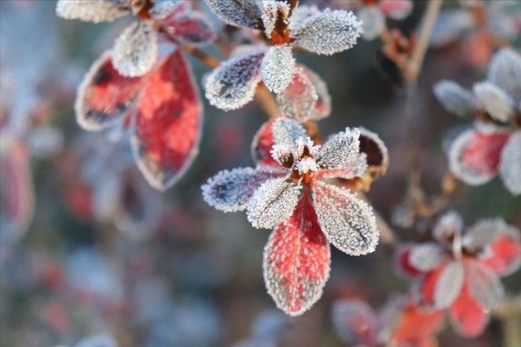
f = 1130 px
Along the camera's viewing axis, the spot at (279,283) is 205 mm out.
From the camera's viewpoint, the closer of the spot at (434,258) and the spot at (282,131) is the spot at (282,131).
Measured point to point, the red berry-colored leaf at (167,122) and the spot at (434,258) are 66 mm apart.
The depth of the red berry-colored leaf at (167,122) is 235 mm.
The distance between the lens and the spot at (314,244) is 207 mm.
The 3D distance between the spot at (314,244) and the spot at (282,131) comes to 21 mm.
